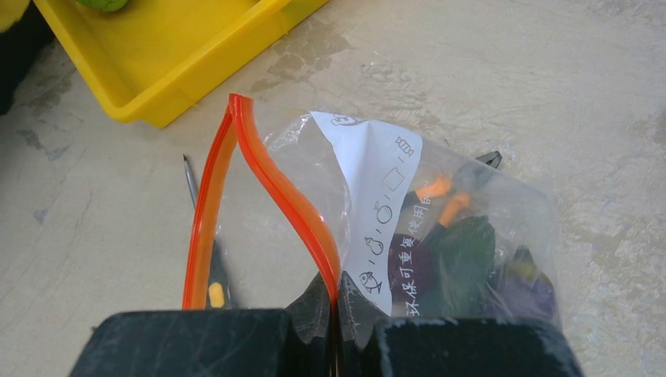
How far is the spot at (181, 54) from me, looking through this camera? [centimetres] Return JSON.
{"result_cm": 38}
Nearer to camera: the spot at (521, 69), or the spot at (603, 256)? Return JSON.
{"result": "spot at (603, 256)"}
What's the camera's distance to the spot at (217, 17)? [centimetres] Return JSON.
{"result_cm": 39}
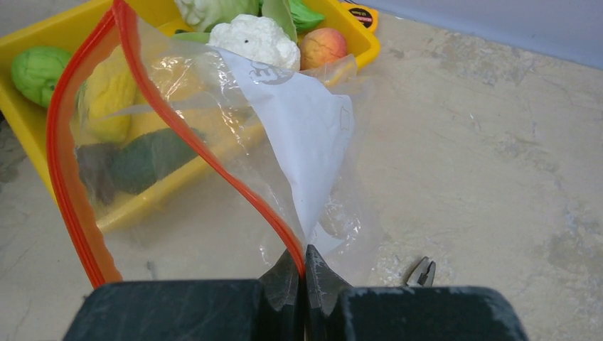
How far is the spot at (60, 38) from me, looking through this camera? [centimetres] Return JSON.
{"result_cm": 34}
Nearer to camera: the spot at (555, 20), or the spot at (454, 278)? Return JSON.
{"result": "spot at (454, 278)"}
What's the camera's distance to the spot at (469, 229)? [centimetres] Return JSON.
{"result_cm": 36}
